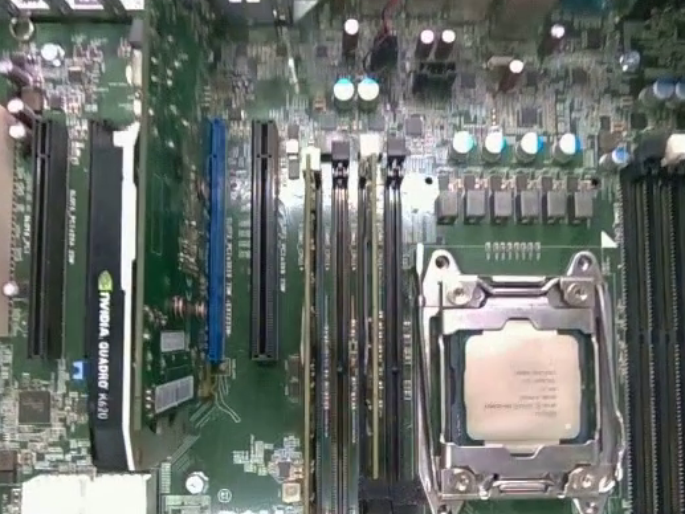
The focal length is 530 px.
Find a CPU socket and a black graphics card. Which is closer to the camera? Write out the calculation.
CPU socket: pixel (524, 376), depth ~ 19.4 cm
Black graphics card: pixel (110, 282), depth ~ 13.0 cm
Comparison: 13.0 < 19.4
Closer to the camera: black graphics card
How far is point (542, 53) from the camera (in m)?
0.208
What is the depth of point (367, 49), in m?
0.207
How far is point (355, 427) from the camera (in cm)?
19.7
